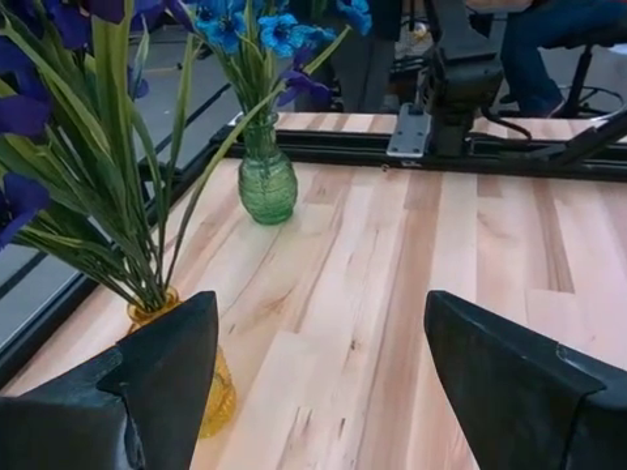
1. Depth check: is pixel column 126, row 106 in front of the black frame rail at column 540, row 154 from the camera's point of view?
yes
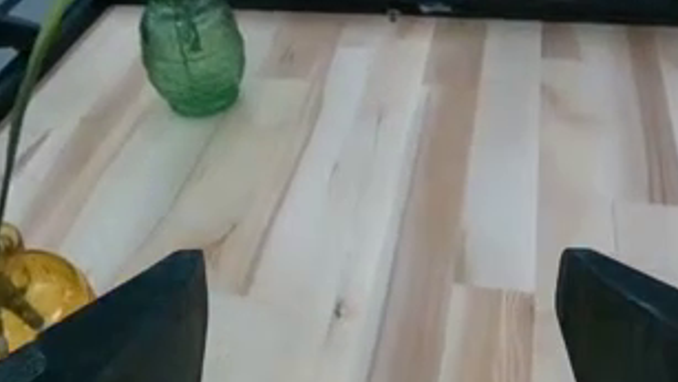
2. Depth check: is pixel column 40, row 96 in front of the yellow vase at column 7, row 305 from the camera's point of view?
no
